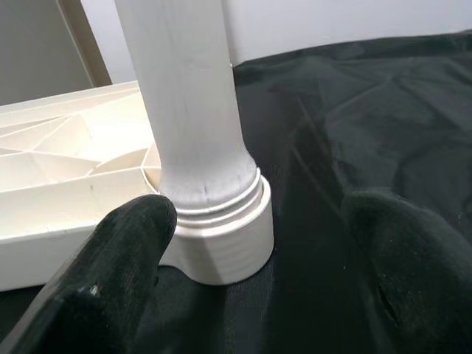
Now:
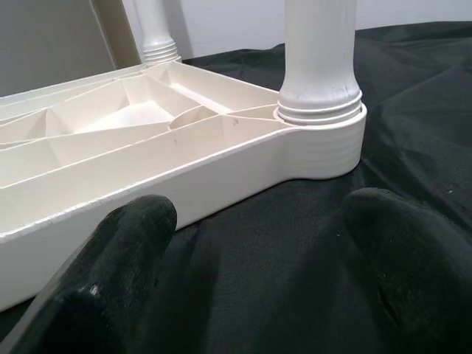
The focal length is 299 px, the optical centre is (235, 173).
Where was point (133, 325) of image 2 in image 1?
on the gripper
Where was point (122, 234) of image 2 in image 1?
on the gripper
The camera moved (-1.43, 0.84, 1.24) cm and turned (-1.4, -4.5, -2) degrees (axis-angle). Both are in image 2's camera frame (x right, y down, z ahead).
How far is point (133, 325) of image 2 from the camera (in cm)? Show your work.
In image 1: it moves with the camera, so can't triangulate
Estimated depth: about 6.5 cm
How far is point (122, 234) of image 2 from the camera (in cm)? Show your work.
In image 1: it moves with the camera, so can't triangulate
Estimated depth: about 7.1 cm
